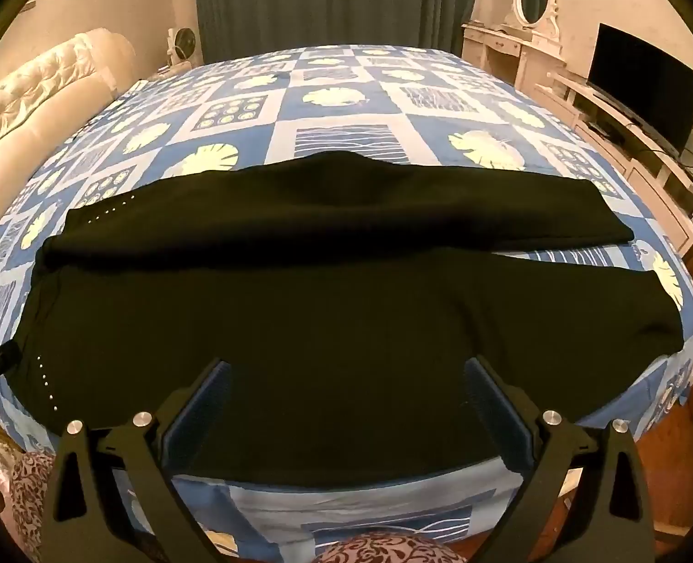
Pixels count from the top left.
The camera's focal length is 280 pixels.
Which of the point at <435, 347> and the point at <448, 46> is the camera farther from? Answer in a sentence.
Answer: Seen from the camera, of the point at <435, 347> and the point at <448, 46> the further one is the point at <448, 46>.
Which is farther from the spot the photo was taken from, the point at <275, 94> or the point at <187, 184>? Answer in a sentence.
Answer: Of the point at <275, 94> and the point at <187, 184>, the more remote from the camera is the point at <275, 94>.
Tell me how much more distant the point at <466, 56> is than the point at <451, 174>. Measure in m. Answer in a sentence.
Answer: From the camera, the point at <466, 56> is more distant than the point at <451, 174> by 1.720 meters.
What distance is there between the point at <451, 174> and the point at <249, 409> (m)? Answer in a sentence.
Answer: The distance separating the point at <451, 174> and the point at <249, 409> is roughly 0.304 meters.
